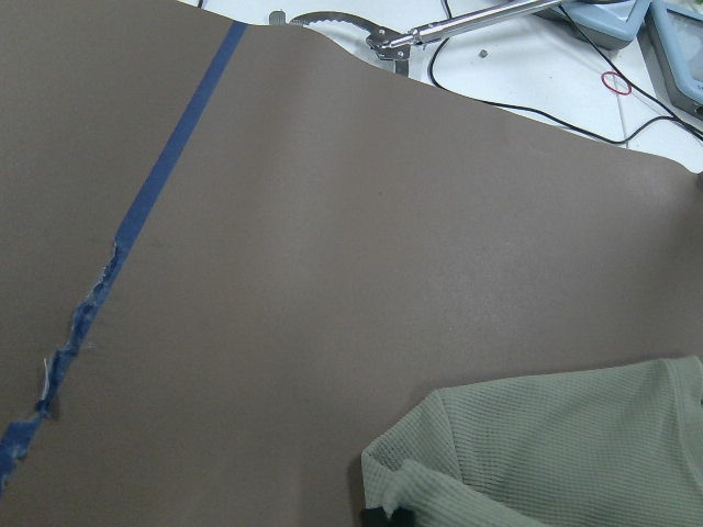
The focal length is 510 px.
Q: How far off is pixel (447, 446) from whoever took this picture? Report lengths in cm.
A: 23.2
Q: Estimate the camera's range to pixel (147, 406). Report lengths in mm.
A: 211
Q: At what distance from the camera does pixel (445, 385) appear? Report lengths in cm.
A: 25.0
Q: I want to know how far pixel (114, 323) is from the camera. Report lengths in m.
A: 0.226
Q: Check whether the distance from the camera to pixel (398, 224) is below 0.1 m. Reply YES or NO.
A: NO.
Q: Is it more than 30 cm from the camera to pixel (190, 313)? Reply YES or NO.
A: NO.
